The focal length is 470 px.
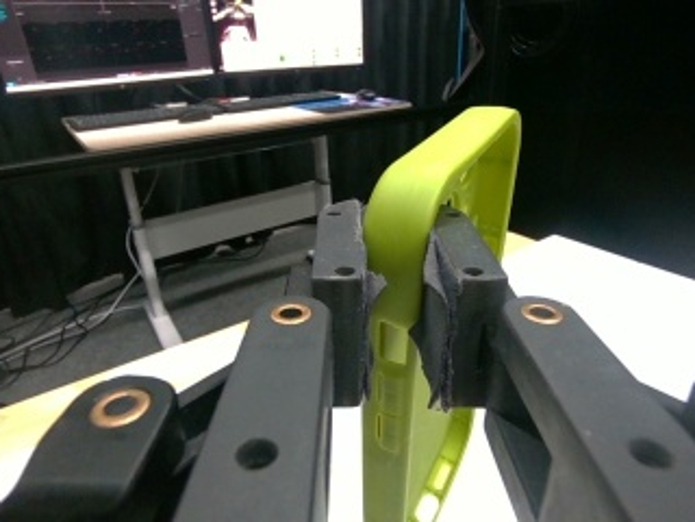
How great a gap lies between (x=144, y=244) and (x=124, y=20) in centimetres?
70.5

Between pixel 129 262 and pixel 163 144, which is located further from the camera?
pixel 129 262

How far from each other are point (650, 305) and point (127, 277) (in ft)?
6.662

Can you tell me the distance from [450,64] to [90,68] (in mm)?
1879

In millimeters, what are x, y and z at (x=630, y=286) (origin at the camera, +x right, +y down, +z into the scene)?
(345, 30, 563)

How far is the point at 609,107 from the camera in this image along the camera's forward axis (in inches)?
47.58

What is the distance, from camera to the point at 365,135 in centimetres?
249.8

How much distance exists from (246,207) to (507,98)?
1.051 m

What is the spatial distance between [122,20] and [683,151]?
1.566m

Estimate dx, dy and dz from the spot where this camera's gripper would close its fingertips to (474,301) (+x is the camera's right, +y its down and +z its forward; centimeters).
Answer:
(0.9, 0.5, -3.2)

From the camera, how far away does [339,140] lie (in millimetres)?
2416

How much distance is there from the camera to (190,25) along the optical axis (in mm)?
1533

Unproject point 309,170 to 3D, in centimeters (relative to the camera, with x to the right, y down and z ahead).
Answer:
(-18.8, -44.9, 235.8)

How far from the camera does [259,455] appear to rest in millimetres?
54

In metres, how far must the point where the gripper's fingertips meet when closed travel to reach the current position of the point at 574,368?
0.054

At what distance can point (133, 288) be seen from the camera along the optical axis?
2051 mm

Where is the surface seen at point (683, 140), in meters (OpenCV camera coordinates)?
(0.769, -0.276, 1.054)

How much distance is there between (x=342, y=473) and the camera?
340 mm

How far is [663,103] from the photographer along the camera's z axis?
1.076 meters

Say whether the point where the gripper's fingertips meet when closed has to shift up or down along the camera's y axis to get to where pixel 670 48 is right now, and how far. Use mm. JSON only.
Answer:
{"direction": "up", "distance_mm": 480}

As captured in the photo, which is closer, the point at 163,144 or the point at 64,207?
the point at 163,144

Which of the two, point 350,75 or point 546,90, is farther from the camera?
point 350,75

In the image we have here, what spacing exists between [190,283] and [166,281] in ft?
0.377

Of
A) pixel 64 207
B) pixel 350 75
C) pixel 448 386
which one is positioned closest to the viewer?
pixel 448 386

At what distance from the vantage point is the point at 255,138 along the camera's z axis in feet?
3.912

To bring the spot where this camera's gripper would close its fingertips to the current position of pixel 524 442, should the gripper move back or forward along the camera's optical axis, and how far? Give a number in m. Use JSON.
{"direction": "back", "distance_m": 0.038}

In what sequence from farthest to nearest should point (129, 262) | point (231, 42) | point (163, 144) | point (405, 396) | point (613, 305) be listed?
point (129, 262) → point (231, 42) → point (163, 144) → point (613, 305) → point (405, 396)
